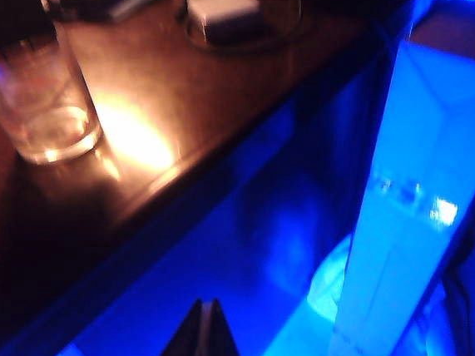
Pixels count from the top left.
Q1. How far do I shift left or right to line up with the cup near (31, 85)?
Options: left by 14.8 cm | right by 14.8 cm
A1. left by 14.8 cm

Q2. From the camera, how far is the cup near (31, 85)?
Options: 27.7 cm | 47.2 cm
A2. 27.7 cm

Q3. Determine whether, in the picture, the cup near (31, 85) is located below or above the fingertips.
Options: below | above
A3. above

